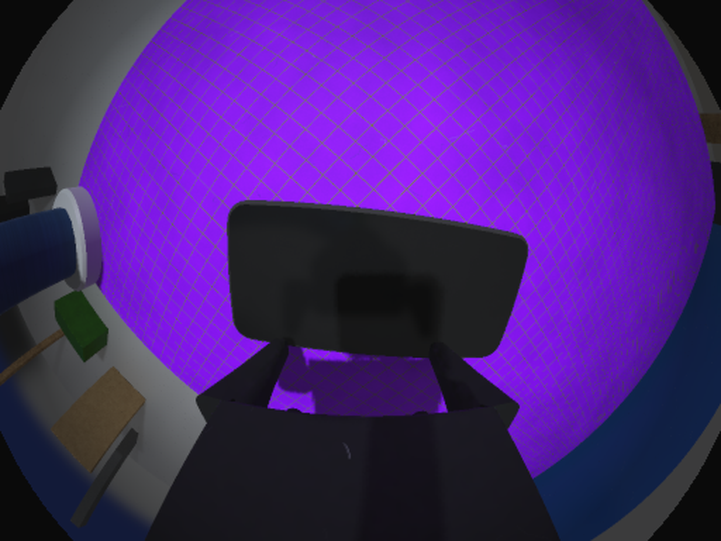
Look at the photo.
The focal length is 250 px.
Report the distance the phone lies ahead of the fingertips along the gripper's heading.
0.9 centimeters
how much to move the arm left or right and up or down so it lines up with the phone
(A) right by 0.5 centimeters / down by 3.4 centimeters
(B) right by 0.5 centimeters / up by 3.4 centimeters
(B)
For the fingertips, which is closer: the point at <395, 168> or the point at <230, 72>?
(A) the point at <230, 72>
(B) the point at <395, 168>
(B)
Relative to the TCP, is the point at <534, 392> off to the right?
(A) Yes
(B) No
(A)
